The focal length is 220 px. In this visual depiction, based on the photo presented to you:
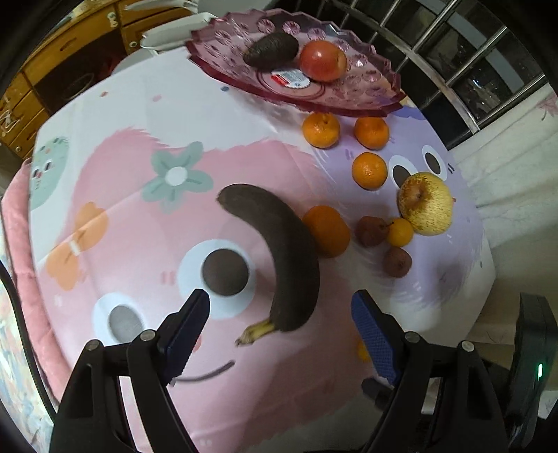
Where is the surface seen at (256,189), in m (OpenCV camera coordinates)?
(-0.017, -0.037, 0.166)

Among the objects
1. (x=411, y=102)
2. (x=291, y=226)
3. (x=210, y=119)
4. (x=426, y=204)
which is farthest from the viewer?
(x=411, y=102)

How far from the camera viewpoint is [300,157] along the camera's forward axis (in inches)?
8.49

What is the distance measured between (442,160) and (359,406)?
1.312 feet

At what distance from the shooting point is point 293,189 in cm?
20.6

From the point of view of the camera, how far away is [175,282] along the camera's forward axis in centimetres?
16.7

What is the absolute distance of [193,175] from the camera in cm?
18.9

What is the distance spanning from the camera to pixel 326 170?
21.9 cm

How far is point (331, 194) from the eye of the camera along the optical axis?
214mm

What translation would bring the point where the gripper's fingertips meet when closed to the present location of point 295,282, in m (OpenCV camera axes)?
(0.013, -0.002, 0.019)

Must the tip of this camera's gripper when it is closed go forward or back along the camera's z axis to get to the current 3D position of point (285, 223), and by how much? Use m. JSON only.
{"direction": "forward", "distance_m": 0.023}

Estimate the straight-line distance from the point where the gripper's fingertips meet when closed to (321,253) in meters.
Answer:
0.055

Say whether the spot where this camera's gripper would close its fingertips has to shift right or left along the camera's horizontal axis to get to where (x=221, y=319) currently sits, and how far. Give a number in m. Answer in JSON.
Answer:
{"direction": "left", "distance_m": 0.048}

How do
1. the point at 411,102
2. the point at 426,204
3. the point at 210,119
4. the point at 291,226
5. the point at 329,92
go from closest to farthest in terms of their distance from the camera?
1. the point at 291,226
2. the point at 426,204
3. the point at 210,119
4. the point at 329,92
5. the point at 411,102

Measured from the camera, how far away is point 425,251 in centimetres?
22.8

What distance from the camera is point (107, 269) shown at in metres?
0.154

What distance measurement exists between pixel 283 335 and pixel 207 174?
165 millimetres

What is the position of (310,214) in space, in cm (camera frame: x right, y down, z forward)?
(2.6, -1.7, 16.8)

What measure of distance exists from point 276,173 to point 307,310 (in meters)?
0.131

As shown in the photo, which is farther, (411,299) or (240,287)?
(411,299)

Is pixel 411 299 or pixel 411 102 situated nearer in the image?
pixel 411 299

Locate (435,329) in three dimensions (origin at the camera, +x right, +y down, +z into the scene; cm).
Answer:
(21.2, 12.5, 21.1)

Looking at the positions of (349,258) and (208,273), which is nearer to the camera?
(208,273)

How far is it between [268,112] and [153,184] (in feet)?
0.495

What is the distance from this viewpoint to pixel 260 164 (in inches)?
8.06

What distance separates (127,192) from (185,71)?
0.197 m

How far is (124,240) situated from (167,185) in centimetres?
6.7
